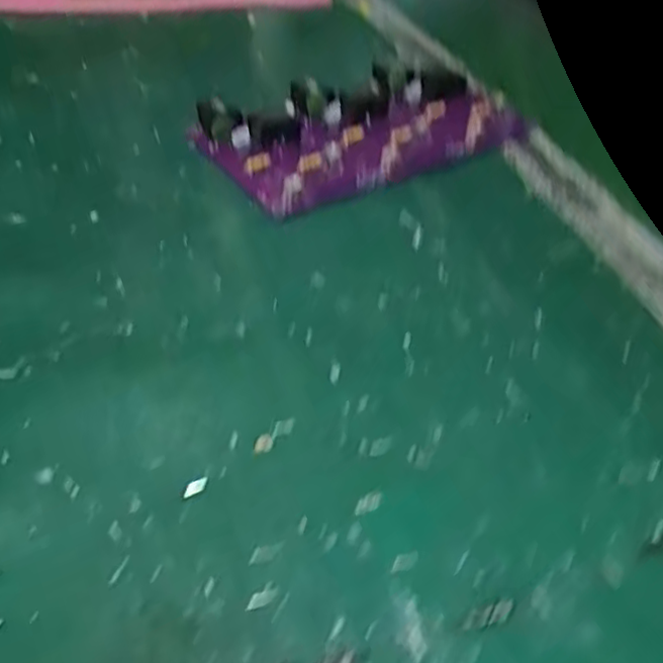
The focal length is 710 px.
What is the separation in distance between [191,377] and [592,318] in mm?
232

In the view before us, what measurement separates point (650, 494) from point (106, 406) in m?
0.256

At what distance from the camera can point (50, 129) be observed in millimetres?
590

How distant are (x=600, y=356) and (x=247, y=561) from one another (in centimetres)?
22.4

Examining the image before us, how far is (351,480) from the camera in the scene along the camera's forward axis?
0.320 metres

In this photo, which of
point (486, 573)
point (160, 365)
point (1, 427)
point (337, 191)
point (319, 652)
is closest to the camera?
point (319, 652)

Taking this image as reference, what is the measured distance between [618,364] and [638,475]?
75 millimetres

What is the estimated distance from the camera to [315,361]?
14.76 inches

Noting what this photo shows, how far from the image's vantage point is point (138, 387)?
354 millimetres

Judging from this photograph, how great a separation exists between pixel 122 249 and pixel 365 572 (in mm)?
251

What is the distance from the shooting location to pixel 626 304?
425 millimetres

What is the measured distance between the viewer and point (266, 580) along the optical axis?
0.923ft

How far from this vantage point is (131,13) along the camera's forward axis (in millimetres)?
715

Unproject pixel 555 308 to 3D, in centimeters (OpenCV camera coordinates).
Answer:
(13.2, -1.3, 41.9)

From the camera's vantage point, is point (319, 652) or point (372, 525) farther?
point (372, 525)

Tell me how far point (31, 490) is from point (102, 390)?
0.195 feet

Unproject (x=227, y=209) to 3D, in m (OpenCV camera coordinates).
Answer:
(-0.072, -0.084, 0.491)

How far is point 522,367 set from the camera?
0.382m

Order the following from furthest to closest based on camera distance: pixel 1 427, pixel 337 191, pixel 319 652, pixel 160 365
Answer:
pixel 337 191, pixel 160 365, pixel 1 427, pixel 319 652

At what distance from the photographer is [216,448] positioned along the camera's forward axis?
1.075 feet

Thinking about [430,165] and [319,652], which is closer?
[319,652]

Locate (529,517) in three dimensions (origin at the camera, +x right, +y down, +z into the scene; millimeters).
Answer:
(86, 81, 308)

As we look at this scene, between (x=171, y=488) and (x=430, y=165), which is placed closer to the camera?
(x=171, y=488)
